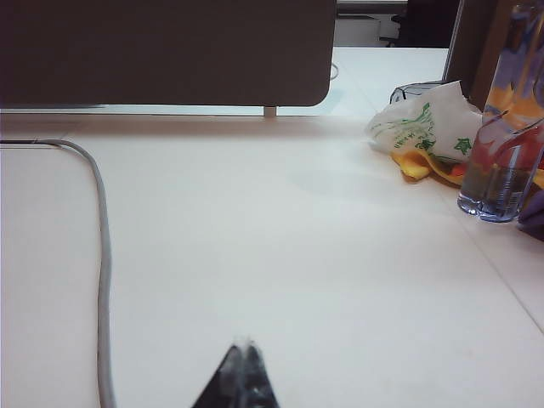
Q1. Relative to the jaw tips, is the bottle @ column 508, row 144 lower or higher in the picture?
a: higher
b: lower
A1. a: higher

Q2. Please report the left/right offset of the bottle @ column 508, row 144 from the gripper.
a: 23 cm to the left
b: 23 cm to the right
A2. b: 23 cm to the right

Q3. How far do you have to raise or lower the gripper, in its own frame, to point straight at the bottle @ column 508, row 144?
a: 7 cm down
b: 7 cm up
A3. a: 7 cm down

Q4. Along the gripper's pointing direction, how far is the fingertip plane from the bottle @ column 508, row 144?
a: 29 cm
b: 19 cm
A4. a: 29 cm

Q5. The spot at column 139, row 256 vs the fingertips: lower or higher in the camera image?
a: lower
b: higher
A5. b: higher

